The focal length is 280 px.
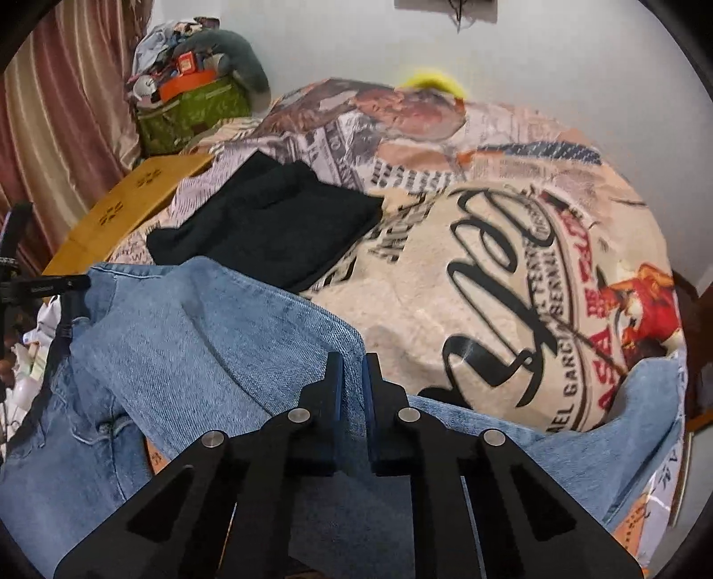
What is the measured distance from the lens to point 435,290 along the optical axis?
0.502ft

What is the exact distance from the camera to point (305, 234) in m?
0.30

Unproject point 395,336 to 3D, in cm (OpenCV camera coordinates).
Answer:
(2.4, 2.1, 13.7)

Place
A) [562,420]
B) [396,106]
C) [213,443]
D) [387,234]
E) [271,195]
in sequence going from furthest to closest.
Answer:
1. [396,106]
2. [271,195]
3. [387,234]
4. [562,420]
5. [213,443]

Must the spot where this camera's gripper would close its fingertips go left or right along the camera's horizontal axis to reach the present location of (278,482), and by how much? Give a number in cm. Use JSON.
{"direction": "left", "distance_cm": 1.7}

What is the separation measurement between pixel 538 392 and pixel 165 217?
19.49 inches

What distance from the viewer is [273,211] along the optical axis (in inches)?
13.52

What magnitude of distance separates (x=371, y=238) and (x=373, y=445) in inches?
7.11

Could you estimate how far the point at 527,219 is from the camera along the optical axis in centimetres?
18.7

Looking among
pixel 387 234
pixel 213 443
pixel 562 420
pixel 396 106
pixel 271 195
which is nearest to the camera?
pixel 213 443

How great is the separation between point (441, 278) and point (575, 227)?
170mm

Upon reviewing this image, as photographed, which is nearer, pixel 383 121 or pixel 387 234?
pixel 387 234

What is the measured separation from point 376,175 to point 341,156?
69 mm

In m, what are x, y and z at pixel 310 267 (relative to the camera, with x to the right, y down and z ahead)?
(-0.035, -0.027, 0.257)

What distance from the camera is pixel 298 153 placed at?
1.349 ft

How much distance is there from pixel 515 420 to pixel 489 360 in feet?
0.14

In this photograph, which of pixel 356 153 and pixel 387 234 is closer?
pixel 387 234

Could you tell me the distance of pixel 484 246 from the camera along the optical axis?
17.1cm

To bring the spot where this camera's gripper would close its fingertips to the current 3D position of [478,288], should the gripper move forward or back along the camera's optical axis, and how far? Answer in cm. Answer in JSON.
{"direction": "forward", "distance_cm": 2.2}

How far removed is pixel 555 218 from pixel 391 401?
228 millimetres

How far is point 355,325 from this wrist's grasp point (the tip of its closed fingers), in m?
0.03

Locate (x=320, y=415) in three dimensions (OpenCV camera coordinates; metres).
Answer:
(-0.009, 0.038, 0.081)

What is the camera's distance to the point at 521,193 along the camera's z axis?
22.9 centimetres

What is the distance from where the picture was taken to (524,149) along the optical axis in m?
0.30

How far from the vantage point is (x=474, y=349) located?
0.13 meters

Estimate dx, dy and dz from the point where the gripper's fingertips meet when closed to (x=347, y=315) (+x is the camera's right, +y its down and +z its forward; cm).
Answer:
(-0.2, -2.6, 1.8)

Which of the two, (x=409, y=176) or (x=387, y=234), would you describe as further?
(x=409, y=176)
